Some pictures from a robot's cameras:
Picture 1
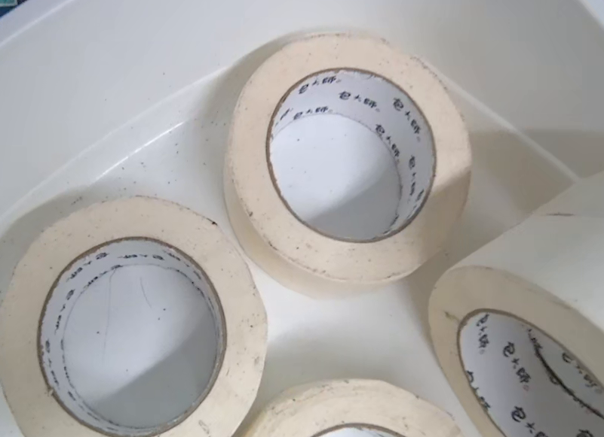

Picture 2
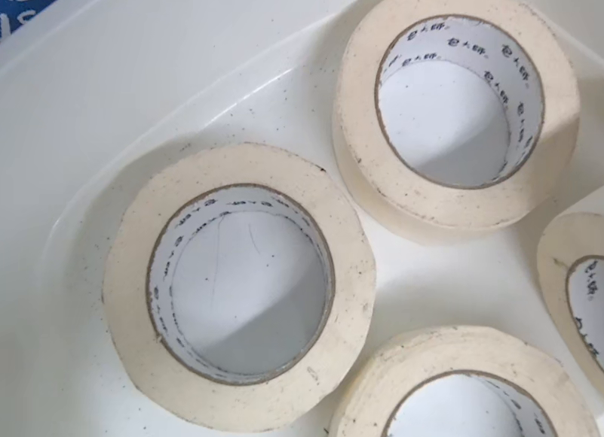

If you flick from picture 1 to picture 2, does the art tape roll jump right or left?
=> right
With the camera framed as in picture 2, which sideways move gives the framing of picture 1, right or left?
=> right
